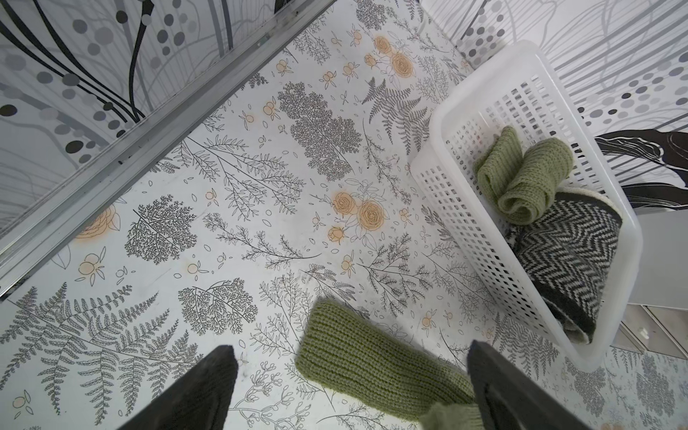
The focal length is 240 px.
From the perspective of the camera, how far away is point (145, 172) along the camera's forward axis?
245 millimetres

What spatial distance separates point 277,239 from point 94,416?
205 mm

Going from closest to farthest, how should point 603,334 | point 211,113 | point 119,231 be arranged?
1. point 119,231
2. point 211,113
3. point 603,334

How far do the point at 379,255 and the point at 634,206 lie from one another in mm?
596

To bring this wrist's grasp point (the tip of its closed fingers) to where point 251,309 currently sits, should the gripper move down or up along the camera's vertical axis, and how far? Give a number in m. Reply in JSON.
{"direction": "down", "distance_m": 0.044}

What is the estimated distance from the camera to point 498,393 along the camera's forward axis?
68mm

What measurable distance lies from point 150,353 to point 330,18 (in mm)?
439

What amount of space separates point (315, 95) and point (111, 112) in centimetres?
22.2

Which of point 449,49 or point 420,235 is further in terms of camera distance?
point 449,49

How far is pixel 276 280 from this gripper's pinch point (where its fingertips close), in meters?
0.198

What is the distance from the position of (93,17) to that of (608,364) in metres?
0.860

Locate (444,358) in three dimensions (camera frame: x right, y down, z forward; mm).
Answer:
(135, 186, 338)

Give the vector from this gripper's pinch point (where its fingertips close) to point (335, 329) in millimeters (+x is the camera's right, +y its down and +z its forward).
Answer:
(-15, 73, 186)

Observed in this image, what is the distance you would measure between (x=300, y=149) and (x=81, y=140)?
8.62 inches

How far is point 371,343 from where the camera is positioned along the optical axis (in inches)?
11.55

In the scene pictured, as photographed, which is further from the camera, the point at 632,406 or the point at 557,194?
the point at 632,406

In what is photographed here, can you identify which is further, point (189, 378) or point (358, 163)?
point (358, 163)

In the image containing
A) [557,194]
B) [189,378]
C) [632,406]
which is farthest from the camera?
[632,406]

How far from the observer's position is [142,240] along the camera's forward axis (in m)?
0.236

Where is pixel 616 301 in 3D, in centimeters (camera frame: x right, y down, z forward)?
(36.7, 11.0, 33.1)

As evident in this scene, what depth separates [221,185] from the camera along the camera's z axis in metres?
0.269

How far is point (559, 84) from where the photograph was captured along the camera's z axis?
0.334 m

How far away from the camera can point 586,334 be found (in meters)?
0.291

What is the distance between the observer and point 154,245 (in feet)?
0.785

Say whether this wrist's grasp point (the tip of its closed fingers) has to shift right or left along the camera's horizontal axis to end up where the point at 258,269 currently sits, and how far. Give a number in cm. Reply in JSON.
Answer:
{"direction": "left", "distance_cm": 10.0}

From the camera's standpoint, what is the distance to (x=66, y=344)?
0.207m

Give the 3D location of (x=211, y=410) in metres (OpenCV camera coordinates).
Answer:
(-0.045, 0.060, 0.080)
